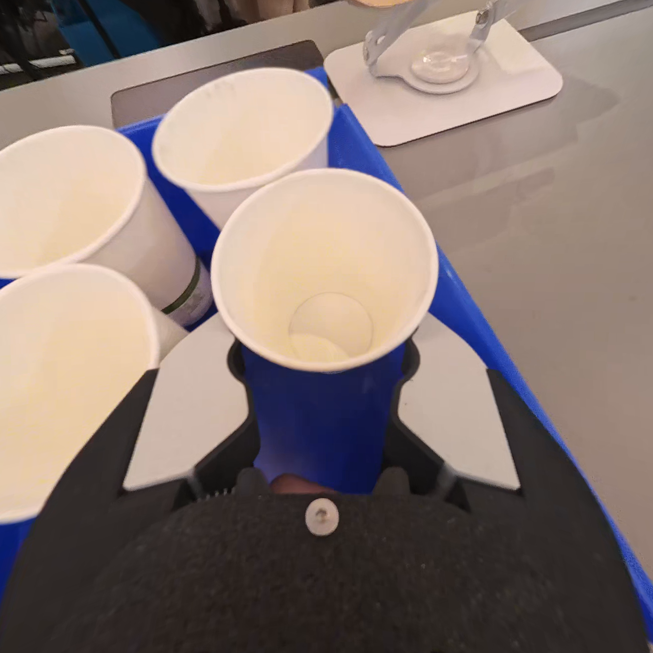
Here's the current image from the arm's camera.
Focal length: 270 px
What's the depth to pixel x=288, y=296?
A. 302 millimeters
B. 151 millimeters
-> B
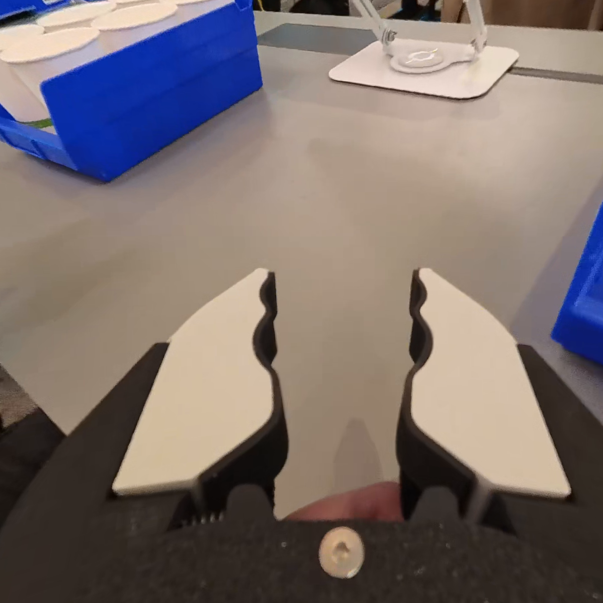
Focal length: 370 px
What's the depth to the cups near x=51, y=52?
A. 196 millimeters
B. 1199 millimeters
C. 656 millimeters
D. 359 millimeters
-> D
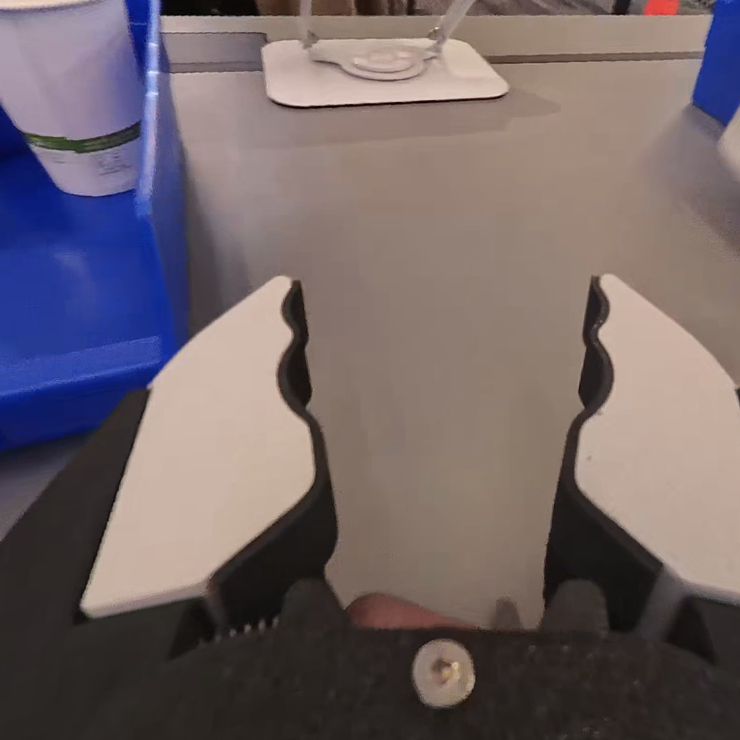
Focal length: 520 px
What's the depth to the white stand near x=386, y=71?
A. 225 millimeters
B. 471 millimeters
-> B
